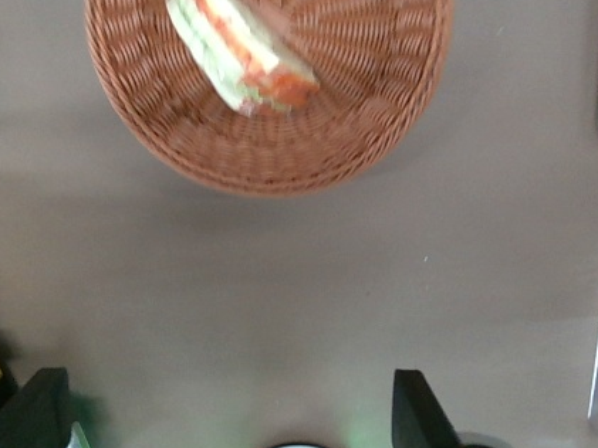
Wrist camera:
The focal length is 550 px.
Question: In the approach direction, what's the distance between the fingertips and the basket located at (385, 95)?
(a) 21.5 in (b) 13.4 in
Answer: b

Question: Left/right offset of the basket with respect to the end effector?
(a) right 4.3 in (b) left 4.3 in
Answer: a

Question: Where along the depth axis is the sandwich, counting from the camera?
(a) 15.6 in (b) 24.8 in
Answer: a

